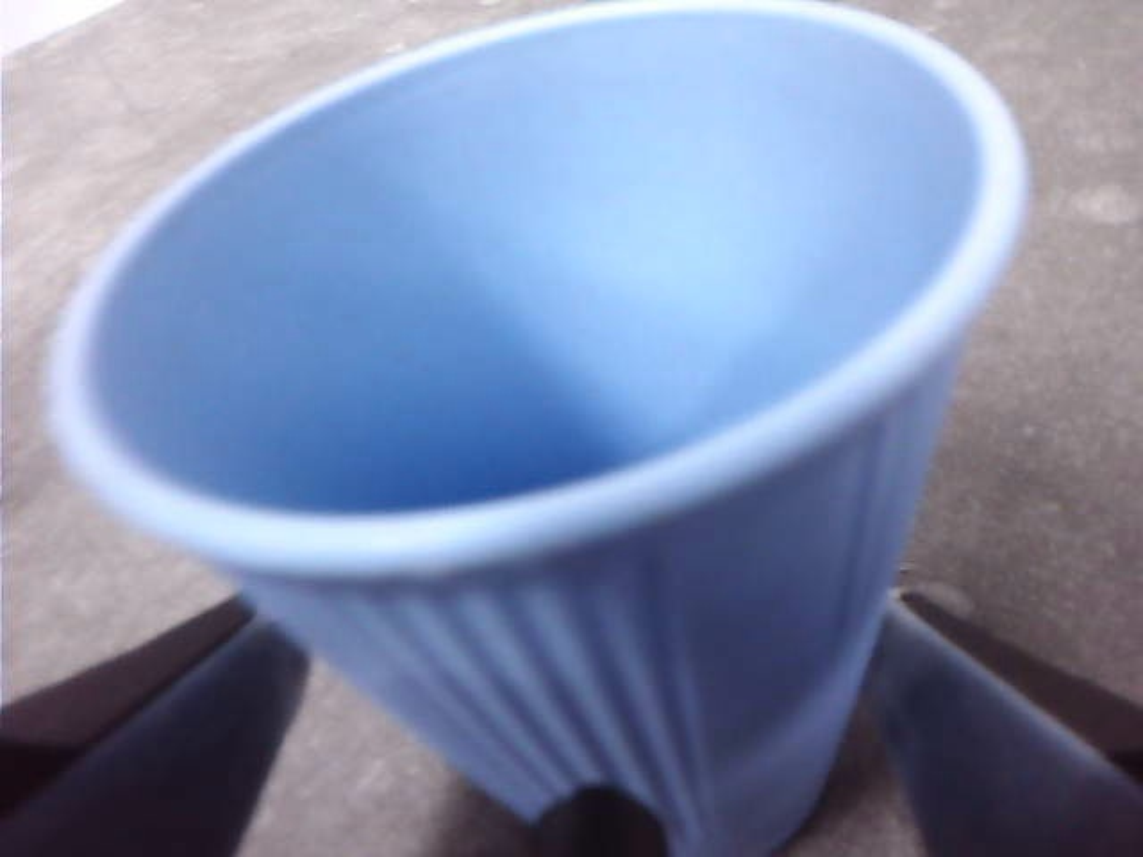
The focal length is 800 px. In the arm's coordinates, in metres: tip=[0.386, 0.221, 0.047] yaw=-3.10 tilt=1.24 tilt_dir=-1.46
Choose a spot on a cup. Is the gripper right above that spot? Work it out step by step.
Cup: pixel (590, 449)
Where the gripper would land: (611, 683)
Offset right in the image ≈ 0.003 m
Offset up in the image ≈ 0.021 m
Image right, in the arm's axes = (cos(yaw), sin(yaw)) = (cos(-3.10), sin(-3.10)) = (-0.999, -0.042)
Image up, in the arm's axes = (-sin(yaw), cos(yaw)) = (0.042, -0.999)
Move = offset right × image right + offset up × image up = 0.003 × (-0.999, -0.042) + 0.021 × (0.042, -0.999) = (-0.002, -0.021) m
New position = tip + move = (0.386, 0.221) + (-0.002, -0.021) = (0.384, 0.200) m
Distance to move = √((-0.002)² + (-0.021)²) = 0.021 m
Lined up (within 0.02 m)? 0.021 ≥ 0.02, so no
